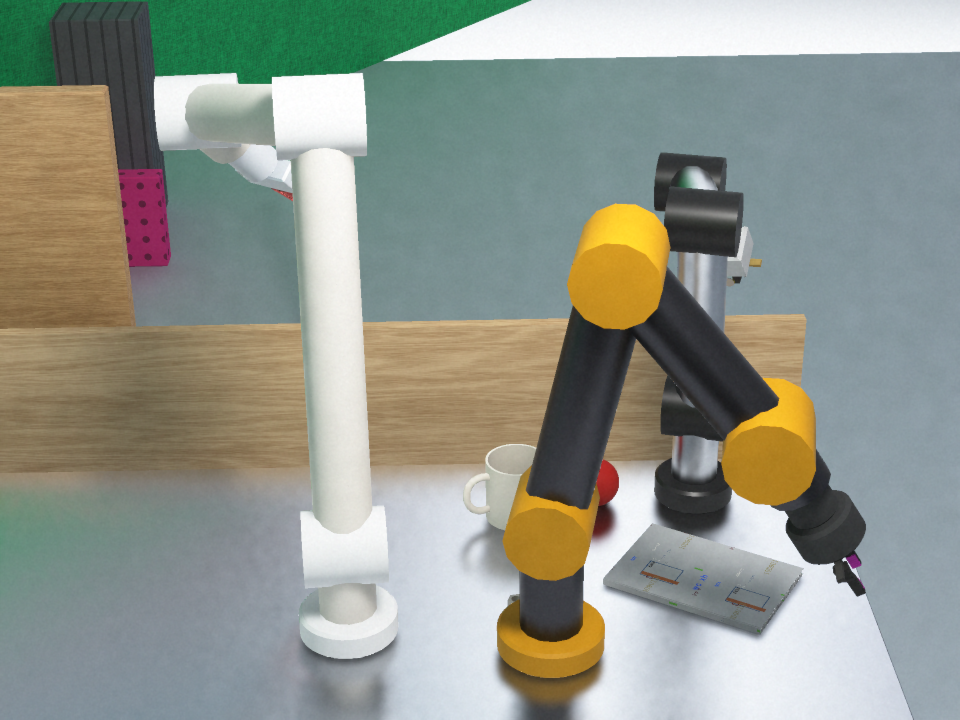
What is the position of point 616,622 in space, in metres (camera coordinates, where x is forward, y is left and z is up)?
(2.093, -0.168, -0.323)

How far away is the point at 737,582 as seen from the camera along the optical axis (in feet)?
7.052

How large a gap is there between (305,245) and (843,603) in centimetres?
81.1

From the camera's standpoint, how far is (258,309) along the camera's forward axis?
4554 millimetres

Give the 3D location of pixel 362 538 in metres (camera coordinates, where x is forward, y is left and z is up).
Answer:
(1.985, 0.137, -0.208)

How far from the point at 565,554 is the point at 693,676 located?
0.229m

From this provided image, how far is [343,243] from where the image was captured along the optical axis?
1896 millimetres

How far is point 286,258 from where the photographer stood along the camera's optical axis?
4.847 metres

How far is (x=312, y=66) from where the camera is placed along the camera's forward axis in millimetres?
6129

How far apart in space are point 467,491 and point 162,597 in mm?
418

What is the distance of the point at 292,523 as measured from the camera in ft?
7.537

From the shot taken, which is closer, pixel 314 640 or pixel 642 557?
pixel 314 640

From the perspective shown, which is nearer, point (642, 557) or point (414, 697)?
point (414, 697)

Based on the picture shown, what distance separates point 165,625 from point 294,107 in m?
0.680

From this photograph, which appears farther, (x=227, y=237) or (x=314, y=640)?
(x=227, y=237)

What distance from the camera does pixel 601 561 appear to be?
7.251 ft

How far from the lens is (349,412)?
1949 millimetres
